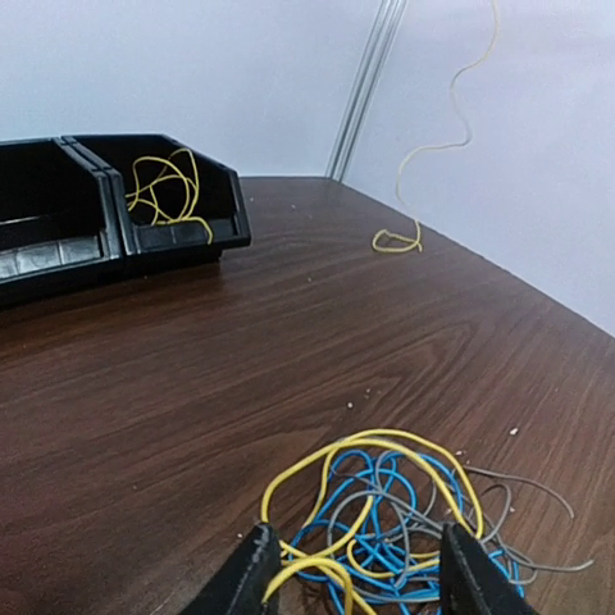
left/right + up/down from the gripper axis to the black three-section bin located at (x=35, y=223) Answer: In the tool frame, pointing the fingers straight at the black three-section bin located at (x=35, y=223) calls for a shift of 12.0 inches left and 1.5 inches up.
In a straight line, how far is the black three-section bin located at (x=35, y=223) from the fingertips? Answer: The fingertips are 15.9 inches from the black three-section bin located at (x=35, y=223).
